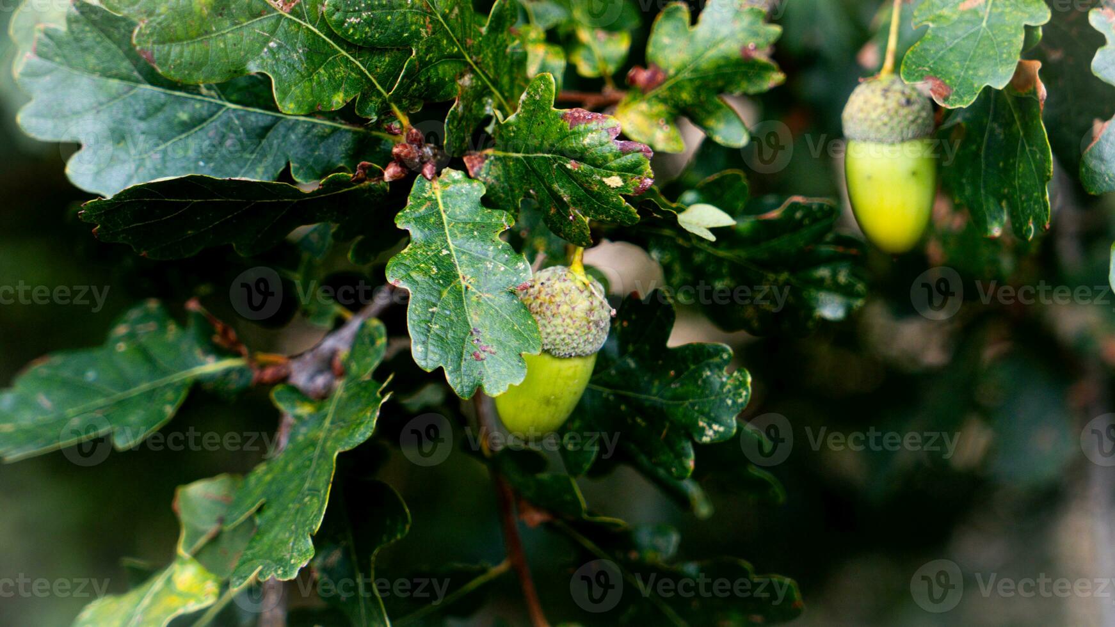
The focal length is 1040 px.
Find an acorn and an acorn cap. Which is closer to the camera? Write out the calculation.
Acorn: at (891, 162), depth ~ 18.4 cm
Acorn cap: at (568, 312), depth ~ 16.0 cm
Compare the depths: 16.0 < 18.4
Closer: acorn cap
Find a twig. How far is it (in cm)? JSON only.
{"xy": [330, 347], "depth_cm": 19.8}
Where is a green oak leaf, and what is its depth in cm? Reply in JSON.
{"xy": [224, 212], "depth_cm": 15.6}
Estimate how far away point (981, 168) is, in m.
0.179
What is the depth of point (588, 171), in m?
0.147
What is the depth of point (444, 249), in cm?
14.8
